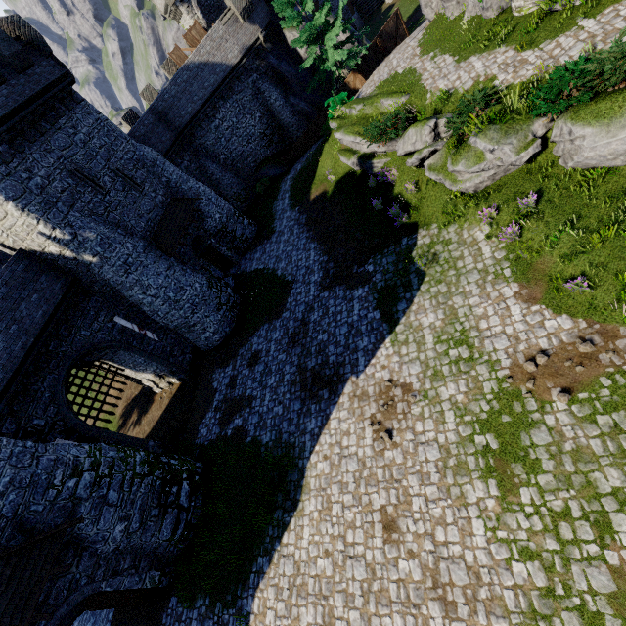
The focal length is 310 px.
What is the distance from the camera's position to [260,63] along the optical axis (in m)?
26.5

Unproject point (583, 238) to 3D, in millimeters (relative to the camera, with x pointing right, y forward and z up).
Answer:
(7939, 9188, 2196)

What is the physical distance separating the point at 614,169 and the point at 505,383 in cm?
706

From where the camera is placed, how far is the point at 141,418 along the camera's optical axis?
76.6ft

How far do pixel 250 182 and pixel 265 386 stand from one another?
22.9 m

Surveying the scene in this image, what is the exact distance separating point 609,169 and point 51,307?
23709mm

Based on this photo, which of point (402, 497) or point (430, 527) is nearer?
point (430, 527)

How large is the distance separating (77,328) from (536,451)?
20908mm

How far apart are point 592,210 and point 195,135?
2853 centimetres

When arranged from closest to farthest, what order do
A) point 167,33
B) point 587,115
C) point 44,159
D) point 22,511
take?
point 587,115 < point 22,511 < point 44,159 < point 167,33

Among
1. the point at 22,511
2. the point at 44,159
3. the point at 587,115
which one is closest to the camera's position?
the point at 587,115

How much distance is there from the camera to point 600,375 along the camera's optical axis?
7797 mm

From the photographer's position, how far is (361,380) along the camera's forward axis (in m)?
12.0

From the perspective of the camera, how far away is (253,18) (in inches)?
968

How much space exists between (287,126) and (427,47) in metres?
14.4

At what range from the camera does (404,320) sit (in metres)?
12.2

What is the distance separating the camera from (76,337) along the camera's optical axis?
16969 millimetres

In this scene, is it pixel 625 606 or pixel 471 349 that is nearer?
pixel 625 606

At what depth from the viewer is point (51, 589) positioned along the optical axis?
10633 millimetres

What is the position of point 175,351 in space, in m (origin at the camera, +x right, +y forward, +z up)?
(-9.45, 21.52, -2.66)

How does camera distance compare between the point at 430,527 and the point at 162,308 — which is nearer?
the point at 430,527

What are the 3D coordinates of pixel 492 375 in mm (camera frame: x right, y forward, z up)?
(5340, 9312, -1848)

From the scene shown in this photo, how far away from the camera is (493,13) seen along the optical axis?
1478 cm
